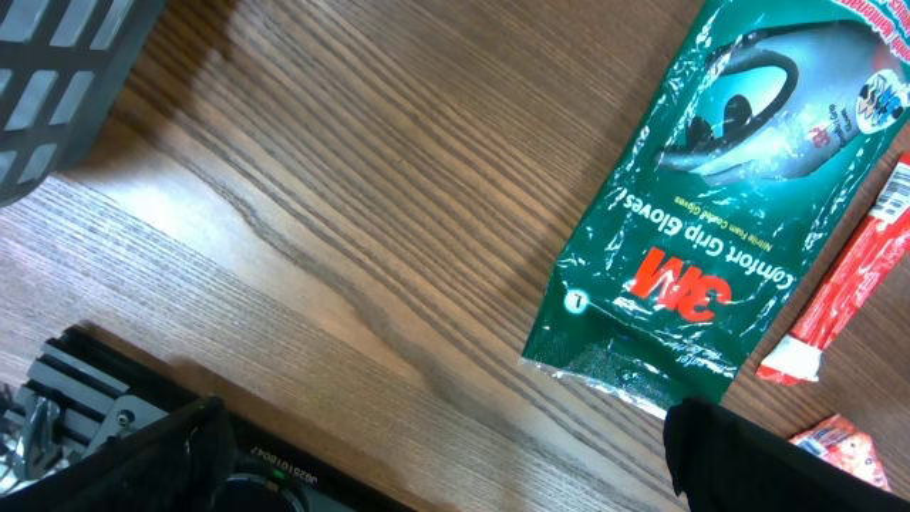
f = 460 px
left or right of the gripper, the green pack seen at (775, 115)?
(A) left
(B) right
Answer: (B) right
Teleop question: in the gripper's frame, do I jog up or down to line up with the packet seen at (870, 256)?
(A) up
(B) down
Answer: (B) down
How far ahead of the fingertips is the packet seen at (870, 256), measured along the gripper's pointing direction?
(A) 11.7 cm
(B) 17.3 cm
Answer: (B) 17.3 cm
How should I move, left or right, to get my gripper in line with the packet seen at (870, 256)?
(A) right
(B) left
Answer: (A) right
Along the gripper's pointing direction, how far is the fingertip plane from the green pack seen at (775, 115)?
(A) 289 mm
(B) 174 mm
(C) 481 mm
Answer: (B) 174 mm
